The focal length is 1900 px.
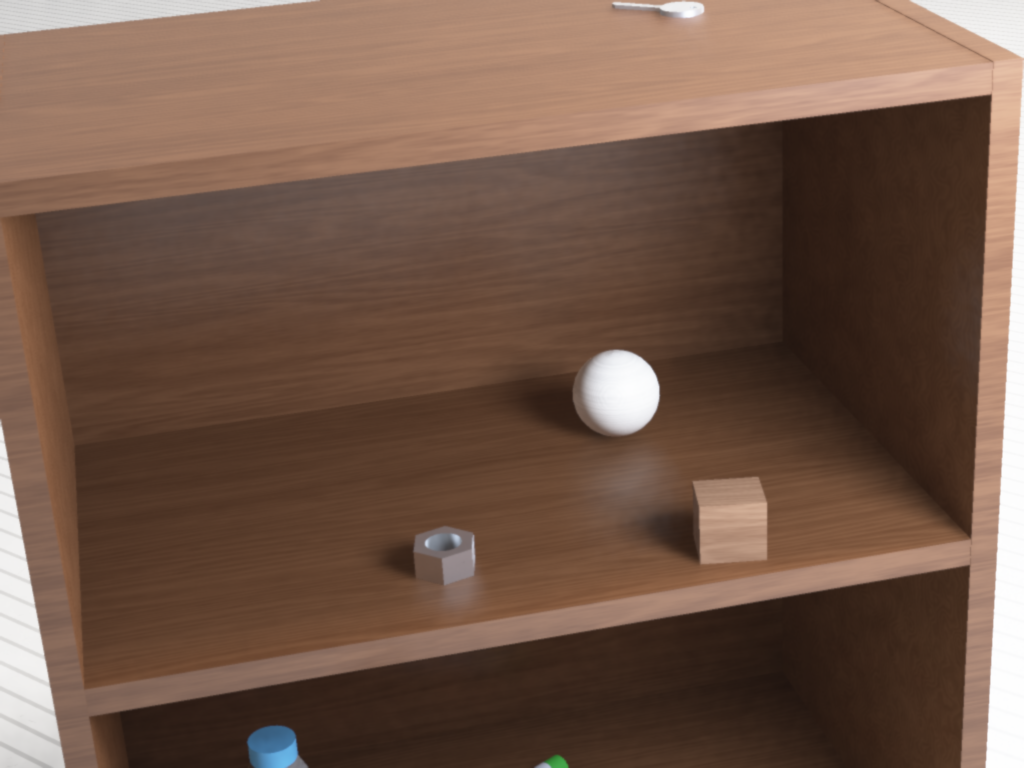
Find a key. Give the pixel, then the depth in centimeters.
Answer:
(666,8), 107.3 centimeters

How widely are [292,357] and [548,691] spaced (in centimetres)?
33.1

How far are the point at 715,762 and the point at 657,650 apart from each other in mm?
103

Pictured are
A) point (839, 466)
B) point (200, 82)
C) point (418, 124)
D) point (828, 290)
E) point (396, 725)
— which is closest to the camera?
point (418, 124)

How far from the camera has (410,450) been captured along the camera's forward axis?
1196 millimetres

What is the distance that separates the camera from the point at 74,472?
118.3 cm

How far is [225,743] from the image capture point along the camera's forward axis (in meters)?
1.34

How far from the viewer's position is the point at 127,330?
1.21 m

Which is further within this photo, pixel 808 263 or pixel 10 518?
pixel 10 518

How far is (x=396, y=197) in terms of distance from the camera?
121.5 centimetres

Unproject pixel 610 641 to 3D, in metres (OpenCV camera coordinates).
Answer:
(0.072, 0.188, 1.384)

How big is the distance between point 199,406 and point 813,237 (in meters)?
0.41

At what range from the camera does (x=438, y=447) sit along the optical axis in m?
1.20

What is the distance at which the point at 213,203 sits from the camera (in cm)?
119.0

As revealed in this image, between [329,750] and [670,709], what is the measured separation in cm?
25.0

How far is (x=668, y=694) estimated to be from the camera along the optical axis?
55.51 inches

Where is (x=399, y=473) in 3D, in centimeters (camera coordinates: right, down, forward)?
(-6.9, 5.5, 116.8)

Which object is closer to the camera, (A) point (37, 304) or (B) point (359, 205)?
(A) point (37, 304)

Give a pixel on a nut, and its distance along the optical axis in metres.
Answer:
(444, 555), 1.035 metres
